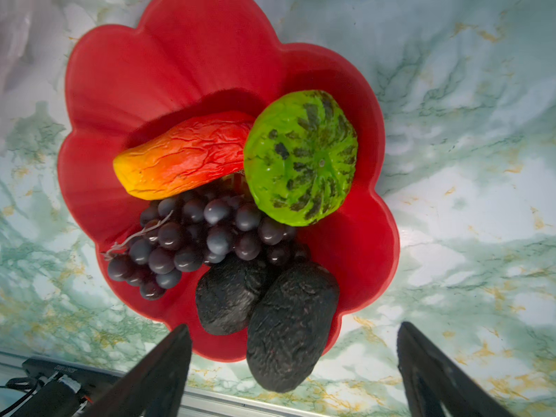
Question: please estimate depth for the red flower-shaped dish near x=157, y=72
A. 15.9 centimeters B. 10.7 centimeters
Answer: A

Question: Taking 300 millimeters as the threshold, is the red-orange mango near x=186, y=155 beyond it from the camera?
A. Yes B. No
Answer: B

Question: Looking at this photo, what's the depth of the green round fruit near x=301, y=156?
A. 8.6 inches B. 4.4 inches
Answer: B

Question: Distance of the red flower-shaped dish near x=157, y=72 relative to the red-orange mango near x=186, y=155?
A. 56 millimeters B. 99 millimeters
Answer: A

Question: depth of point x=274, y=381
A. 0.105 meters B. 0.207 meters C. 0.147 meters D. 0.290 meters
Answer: C

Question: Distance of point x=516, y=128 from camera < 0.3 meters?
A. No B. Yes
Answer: B

